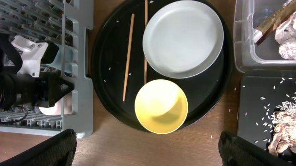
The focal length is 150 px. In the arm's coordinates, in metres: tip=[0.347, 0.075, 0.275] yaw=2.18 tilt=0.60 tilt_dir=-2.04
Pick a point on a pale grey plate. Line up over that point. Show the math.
Pale grey plate: pixel (182, 39)
Spot straight below the gripper: (182, 107)
Gap right in the image ≈ 0.002 m
Gap up in the image ≈ 0.167 m
Image right, in the arm's axes = (cos(yaw), sin(yaw)) = (cos(2.18), sin(2.18)) = (-0.572, 0.820)
Image up, in the arm's axes = (-sin(yaw), cos(yaw)) = (-0.820, -0.572)
Move = gap right * image right + gap up * image up = 0.002 * (-0.572, 0.820) + 0.167 * (-0.820, -0.572) = (-0.138, -0.094) m
Goal = tip + move = (0.347, 0.075) + (-0.138, -0.094) = (0.209, -0.019) m
Distance to move = sqrt((-0.138)^2 + (-0.094)^2) = 0.167 m
Lined up before the move (within 0.02 m)? 0.167 >= 0.02, so no
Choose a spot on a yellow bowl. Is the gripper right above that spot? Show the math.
Yellow bowl: pixel (161, 106)
Spot straight below the gripper: (182, 107)
Gap right in the image ≈ -0.053 m
Gap up in the image ≈ 0.001 m
Image right, in the arm's axes = (cos(yaw), sin(yaw)) = (cos(2.18), sin(2.18)) = (-0.572, 0.820)
Image up, in the arm's axes = (-sin(yaw), cos(yaw)) = (-0.820, -0.572)
Move = gap right * image right + gap up * image up = -0.053 * (-0.572, 0.820) + 0.001 * (-0.820, -0.572) = (0.029, -0.044) m
Goal = tip + move = (0.347, 0.075) + (0.029, -0.044) = (0.376, 0.031) m
Distance to move = sqrt(0.029^2 + (-0.044)^2) = 0.053 m
Lined up (within 0.02 m)? 0.053 >= 0.02, so no
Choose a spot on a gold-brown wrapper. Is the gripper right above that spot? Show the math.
Gold-brown wrapper: pixel (270, 23)
Spot straight below the gripper: (182, 107)
Gap right in the image ≈ 0.175 m
Gap up in the image ≈ 0.171 m
Image right, in the arm's axes = (cos(yaw), sin(yaw)) = (cos(2.18), sin(2.18)) = (-0.572, 0.820)
Image up, in the arm's axes = (-sin(yaw), cos(yaw)) = (-0.820, -0.572)
Move = gap right * image right + gap up * image up = 0.175 * (-0.572, 0.820) + 0.171 * (-0.820, -0.572) = (-0.240, 0.046) m
Goal = tip + move = (0.347, 0.075) + (-0.240, 0.046) = (0.107, 0.121) m
Distance to move = sqrt((-0.240)^2 + 0.046^2) = 0.244 m
Lined up (within 0.02 m)? 0.244 >= 0.02, so no
